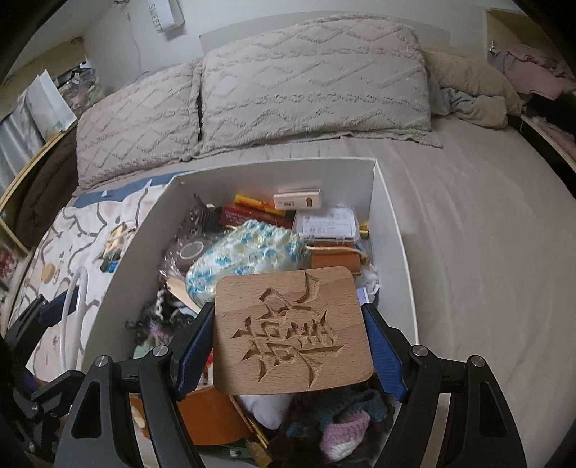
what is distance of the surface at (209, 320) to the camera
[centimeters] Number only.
9.6
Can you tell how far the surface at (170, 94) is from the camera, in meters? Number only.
0.511
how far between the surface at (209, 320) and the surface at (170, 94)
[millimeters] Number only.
754
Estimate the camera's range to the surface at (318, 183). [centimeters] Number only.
25.6
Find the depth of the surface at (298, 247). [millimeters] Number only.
197
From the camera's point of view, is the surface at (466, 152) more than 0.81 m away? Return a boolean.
false
